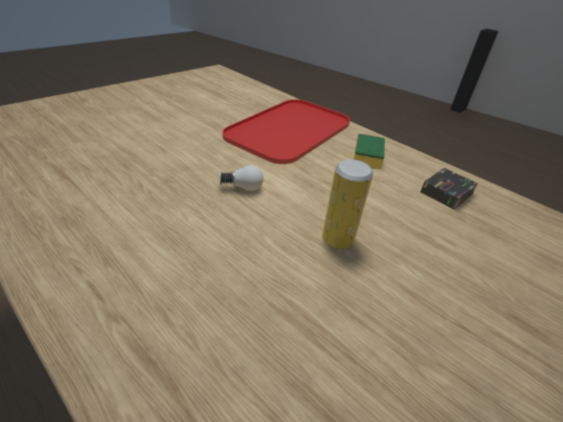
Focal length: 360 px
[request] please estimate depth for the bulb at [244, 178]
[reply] approx. 0.629 metres
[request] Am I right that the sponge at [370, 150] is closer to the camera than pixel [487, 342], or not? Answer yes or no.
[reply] no
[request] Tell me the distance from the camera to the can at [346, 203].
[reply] approx. 0.496 metres
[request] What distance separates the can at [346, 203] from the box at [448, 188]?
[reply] approx. 0.285 metres
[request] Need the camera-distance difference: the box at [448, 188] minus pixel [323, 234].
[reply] approx. 0.108 metres
